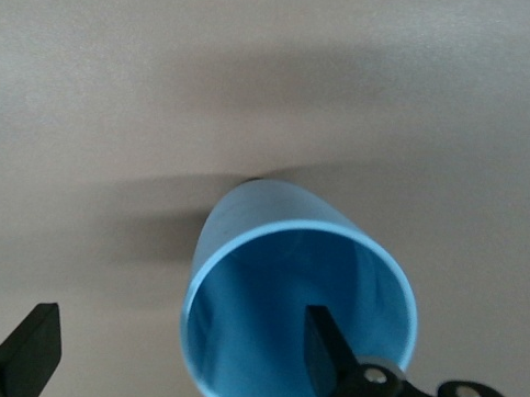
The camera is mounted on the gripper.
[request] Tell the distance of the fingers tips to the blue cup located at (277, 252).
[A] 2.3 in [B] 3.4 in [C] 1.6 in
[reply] B
